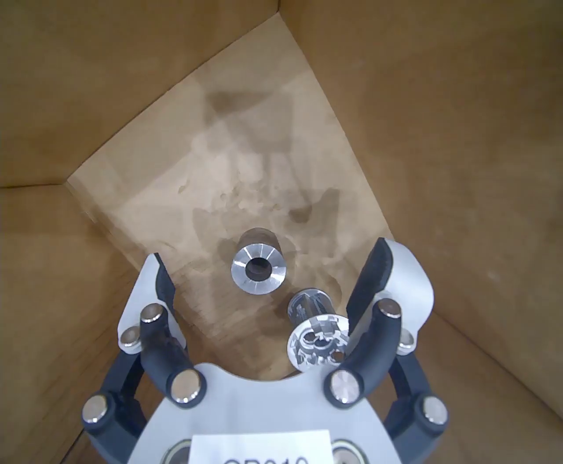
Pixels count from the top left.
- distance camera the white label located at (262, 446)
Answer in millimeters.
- Roughly 53 millimeters.
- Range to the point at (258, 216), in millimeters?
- About 193 millimeters from the camera.
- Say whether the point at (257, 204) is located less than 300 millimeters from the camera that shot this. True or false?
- true
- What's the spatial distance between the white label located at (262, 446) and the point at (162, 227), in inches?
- About 7.0 inches, straight-line.
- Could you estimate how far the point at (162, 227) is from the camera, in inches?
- I'd estimate 7.6 inches.
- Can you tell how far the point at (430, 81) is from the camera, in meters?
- It's 0.083 meters away.
